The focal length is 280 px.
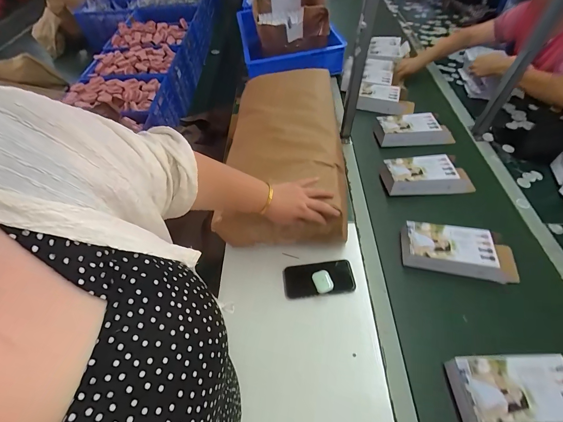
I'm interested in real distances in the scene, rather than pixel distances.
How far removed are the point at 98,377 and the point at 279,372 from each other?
16.87 inches

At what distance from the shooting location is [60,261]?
0.19 metres

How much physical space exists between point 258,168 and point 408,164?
415 millimetres

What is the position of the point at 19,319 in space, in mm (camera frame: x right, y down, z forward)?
(-159, 66, 167)

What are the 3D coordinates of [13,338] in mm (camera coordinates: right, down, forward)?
(-158, 75, 163)

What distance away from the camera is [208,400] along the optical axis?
0.25 metres

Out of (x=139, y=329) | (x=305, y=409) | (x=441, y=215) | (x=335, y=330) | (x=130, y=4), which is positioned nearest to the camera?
(x=139, y=329)

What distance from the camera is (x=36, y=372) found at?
168 mm

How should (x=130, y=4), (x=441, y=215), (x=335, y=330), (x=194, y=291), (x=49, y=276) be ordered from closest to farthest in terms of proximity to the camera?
(x=49, y=276) → (x=194, y=291) → (x=335, y=330) → (x=441, y=215) → (x=130, y=4)

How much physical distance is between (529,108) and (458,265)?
750 mm

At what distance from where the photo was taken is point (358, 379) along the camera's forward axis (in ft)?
1.74

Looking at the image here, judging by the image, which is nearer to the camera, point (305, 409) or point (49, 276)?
point (49, 276)

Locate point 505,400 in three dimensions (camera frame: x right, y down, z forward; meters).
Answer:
(0.369, 0.311, 0.455)

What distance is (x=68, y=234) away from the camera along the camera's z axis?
199 mm

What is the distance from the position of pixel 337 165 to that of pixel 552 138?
2.261ft

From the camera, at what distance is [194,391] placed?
0.23 m

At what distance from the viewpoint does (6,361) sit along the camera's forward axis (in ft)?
0.52

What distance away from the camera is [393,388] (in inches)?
20.30

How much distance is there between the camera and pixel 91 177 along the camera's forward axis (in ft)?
0.77

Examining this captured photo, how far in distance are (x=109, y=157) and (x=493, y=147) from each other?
1.04m

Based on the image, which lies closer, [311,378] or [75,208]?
[75,208]

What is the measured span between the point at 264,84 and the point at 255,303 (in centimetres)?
65.1

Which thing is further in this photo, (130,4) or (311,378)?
(130,4)
